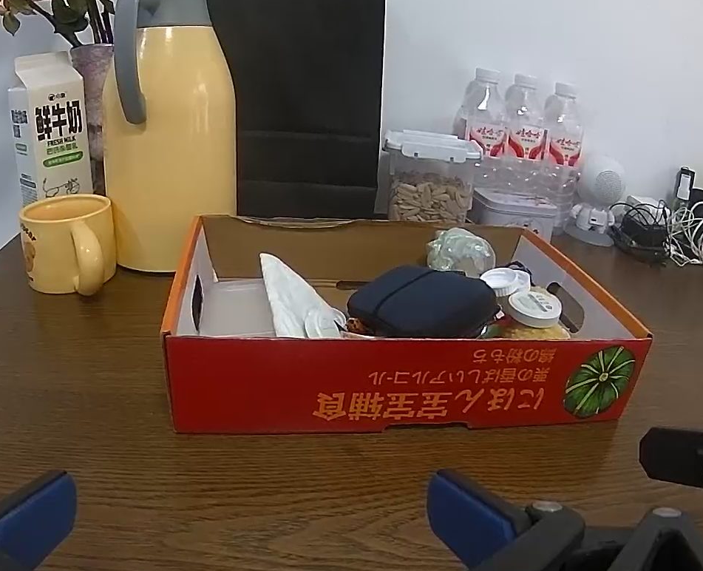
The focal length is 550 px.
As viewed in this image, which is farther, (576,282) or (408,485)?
(576,282)

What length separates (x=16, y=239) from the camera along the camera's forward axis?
602 mm

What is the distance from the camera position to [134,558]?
0.227 metres

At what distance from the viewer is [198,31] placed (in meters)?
0.481

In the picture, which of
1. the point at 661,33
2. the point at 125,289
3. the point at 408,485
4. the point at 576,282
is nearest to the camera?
the point at 408,485

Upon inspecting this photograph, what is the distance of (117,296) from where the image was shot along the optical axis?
1.585 feet

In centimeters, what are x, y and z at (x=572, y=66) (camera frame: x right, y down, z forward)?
(34.5, -33.1, 74.7)

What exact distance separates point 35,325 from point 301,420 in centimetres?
26.4

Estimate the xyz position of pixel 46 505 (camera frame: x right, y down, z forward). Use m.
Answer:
(-0.068, 0.049, 0.104)

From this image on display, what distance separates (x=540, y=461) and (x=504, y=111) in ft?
1.831

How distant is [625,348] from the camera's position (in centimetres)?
34.3

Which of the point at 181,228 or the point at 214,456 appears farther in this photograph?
the point at 181,228

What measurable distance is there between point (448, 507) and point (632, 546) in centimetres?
5.8

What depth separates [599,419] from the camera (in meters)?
0.370

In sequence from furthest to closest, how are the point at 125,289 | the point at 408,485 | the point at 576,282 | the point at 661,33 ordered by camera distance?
the point at 661,33, the point at 125,289, the point at 576,282, the point at 408,485

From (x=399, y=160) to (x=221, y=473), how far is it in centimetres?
45.8

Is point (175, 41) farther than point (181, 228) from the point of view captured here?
No

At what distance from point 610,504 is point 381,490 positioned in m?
0.147

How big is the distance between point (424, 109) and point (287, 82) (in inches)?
8.81

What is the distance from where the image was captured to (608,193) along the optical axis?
0.764 meters

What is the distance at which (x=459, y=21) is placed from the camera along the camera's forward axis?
27.86 inches

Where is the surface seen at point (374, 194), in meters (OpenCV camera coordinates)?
(0.030, -0.112, 0.673)

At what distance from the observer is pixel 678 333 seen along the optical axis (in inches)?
21.12
